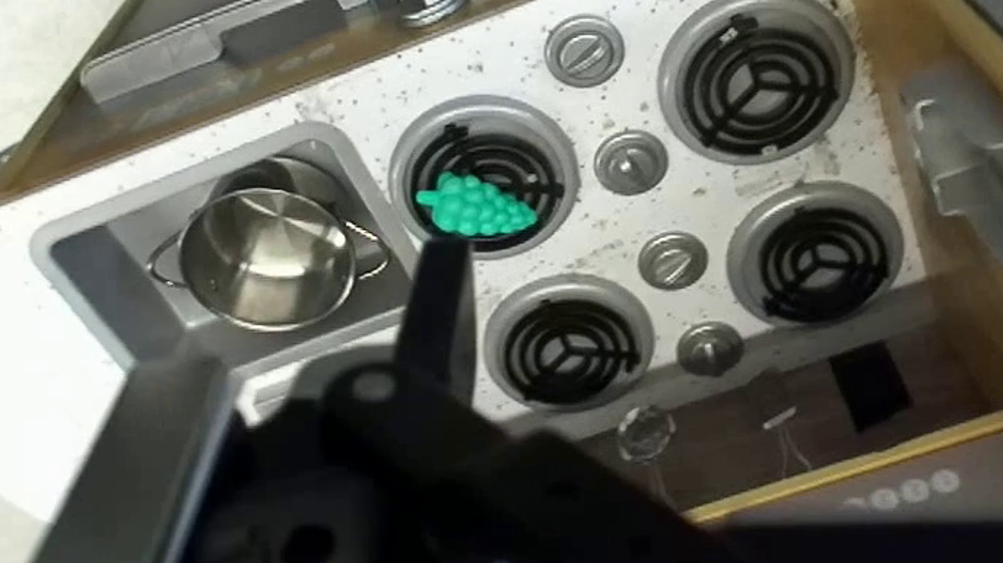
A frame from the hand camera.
For a narrow frame that holds only half the photo, left or right, which half should go in so the pot at <267, 257> is excluded?
right
After a vertical flip of this frame, where would the pot at <267, 257> appear: right or left?
left
